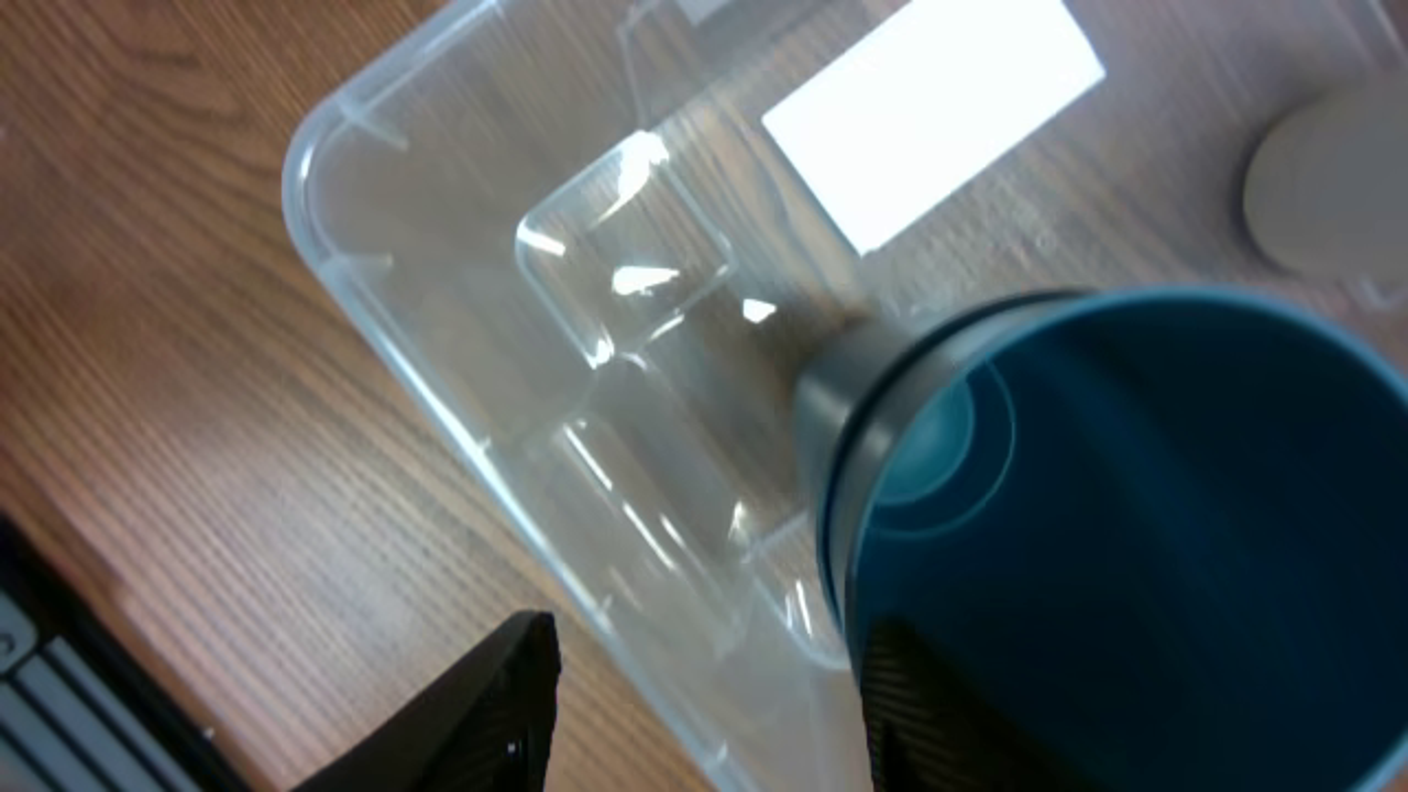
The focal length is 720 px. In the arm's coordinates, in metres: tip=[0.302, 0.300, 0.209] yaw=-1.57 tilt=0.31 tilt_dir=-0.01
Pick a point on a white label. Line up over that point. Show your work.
White label: at (960, 75)
Going straight down, the gripper lands at: (698, 413)
Error right in the image: about 0.106 m
Error up in the image: about 0.139 m
Image right, in the arm's axes = (cos(yaw), sin(yaw)) = (cos(-1.57), sin(-1.57)) = (0.001, -1.000)
Image up, in the arm's axes = (-sin(yaw), cos(yaw)) = (1.000, 0.001)
Move = error right * image right + error up * image up = 0.106 * (0.001, -1.000) + 0.139 * (1.000, 0.001) = (0.139, -0.106) m
Goal = tip + move = (0.302, 0.300) + (0.139, -0.106) = (0.441, 0.194) m
Length of the move = sqrt(0.139^2 + (-0.106)^2) = 0.175 m
Already lined up (within 0.02 m)? 0.175 >= 0.02, so no
